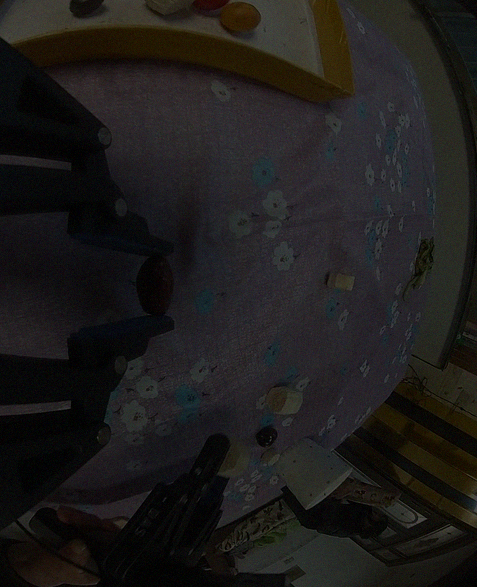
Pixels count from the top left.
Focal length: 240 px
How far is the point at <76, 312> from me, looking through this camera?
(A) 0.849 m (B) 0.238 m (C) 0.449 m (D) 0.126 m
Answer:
(D)
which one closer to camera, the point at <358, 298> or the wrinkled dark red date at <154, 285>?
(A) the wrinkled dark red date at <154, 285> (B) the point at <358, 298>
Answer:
(A)
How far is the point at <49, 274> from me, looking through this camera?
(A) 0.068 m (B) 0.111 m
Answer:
(B)
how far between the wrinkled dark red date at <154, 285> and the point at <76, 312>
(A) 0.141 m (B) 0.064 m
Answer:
(B)
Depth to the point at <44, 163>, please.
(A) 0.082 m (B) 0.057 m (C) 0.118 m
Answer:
(A)
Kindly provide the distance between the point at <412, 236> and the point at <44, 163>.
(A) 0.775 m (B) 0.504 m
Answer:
(B)
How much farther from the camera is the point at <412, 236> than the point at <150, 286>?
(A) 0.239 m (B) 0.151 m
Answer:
(A)
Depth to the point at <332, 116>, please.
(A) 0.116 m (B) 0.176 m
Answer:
(B)
